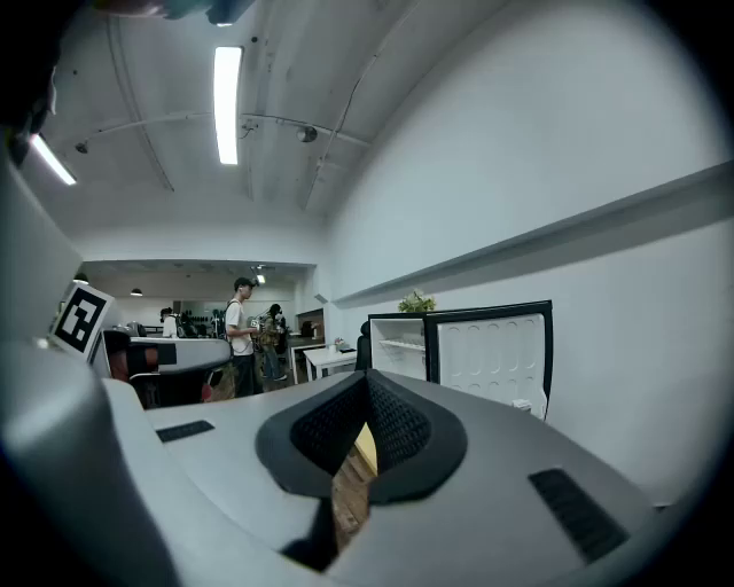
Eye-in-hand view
From where this photo was taken, how far away is the point at x=311, y=214?
Answer: around 2.81 m
does the point at x=381, y=154 exceed 0.7 m in distance from the camera
(yes/no)
Answer: yes
What's the depth of the point at x=248, y=196 in this frame?
Answer: around 2.30 m
